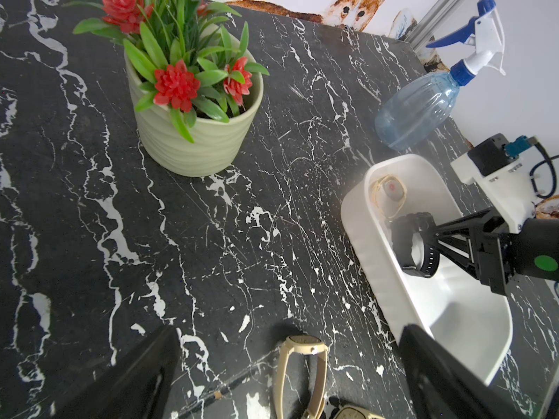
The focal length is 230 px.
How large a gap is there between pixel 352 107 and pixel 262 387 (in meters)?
0.39

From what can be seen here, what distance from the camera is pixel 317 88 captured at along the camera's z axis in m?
0.38

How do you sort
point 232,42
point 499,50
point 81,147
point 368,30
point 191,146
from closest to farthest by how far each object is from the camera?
point 232,42
point 191,146
point 81,147
point 499,50
point 368,30

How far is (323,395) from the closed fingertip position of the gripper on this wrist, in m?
0.18

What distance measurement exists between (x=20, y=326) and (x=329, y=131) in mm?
365

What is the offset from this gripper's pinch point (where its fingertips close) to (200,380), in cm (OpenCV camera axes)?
(-6.8, 8.2, 10.1)

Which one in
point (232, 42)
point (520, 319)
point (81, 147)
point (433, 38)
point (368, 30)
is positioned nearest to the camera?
point (232, 42)

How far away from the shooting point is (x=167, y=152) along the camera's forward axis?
0.676ft

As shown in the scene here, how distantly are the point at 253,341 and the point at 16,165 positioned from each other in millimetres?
239

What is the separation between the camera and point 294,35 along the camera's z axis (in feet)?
1.31

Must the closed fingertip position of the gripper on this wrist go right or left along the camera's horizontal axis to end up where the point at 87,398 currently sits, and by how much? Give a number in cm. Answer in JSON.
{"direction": "left", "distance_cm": 5.3}

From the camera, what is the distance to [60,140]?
0.703 feet

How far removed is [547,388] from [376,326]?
36.3 cm

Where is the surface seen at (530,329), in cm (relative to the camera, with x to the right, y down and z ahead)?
(44.6, 19.9, 39.8)

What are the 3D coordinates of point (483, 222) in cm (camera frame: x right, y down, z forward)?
(21.5, 1.3, 23.5)

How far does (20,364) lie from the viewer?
0.16 metres

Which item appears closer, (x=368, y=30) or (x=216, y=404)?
(x=216, y=404)

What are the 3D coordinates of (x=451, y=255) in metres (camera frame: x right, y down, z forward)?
(0.220, 0.054, 0.289)

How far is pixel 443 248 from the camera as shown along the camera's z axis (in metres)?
0.30

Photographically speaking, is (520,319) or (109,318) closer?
(109,318)

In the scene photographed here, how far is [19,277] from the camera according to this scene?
0.18 m

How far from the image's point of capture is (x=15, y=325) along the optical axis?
169 mm

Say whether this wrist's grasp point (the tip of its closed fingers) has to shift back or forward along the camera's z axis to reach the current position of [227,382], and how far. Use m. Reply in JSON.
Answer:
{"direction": "forward", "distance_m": 0.107}

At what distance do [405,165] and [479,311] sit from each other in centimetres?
20.5

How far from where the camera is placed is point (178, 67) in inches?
5.84
